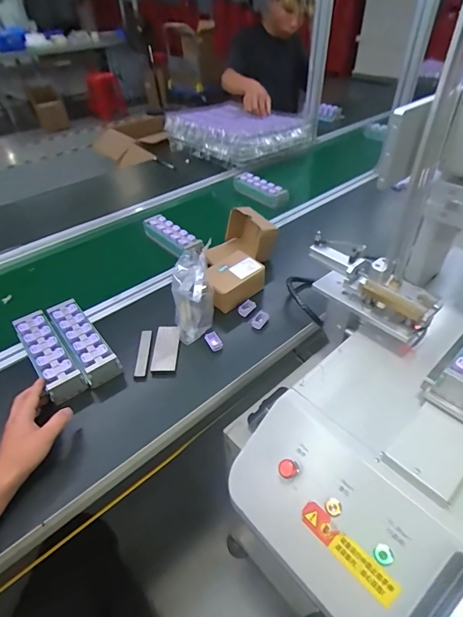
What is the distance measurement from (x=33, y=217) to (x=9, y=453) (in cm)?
87.5

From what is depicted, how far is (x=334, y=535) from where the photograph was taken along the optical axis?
17.87 inches

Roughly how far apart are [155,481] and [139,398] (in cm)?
61.0

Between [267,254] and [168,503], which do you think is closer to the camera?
[267,254]

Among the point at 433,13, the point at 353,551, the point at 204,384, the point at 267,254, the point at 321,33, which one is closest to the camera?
the point at 353,551

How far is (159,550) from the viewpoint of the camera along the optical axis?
1042mm

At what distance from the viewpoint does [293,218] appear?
1.031 m

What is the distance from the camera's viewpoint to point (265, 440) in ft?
1.740

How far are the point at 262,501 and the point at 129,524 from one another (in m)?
0.747

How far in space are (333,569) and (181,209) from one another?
0.971 metres

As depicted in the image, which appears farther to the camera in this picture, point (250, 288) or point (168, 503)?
point (168, 503)

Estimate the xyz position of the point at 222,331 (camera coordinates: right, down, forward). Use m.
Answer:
(-0.018, 0.044, 0.701)

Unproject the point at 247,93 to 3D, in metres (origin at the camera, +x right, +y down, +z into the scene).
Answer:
(0.060, -0.813, 1.369)

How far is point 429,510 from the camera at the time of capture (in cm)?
41.7

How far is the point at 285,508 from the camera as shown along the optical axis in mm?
488

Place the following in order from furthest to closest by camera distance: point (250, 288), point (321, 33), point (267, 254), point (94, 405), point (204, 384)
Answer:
point (321, 33), point (267, 254), point (250, 288), point (204, 384), point (94, 405)

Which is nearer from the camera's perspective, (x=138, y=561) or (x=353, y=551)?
(x=353, y=551)

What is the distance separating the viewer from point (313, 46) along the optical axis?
3.902 feet

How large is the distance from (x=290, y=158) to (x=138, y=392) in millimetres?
1190

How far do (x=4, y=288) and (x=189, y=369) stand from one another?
54.9 centimetres

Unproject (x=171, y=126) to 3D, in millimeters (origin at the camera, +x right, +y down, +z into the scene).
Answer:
(-230, -702, 1395)

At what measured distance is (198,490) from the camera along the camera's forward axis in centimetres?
109.5
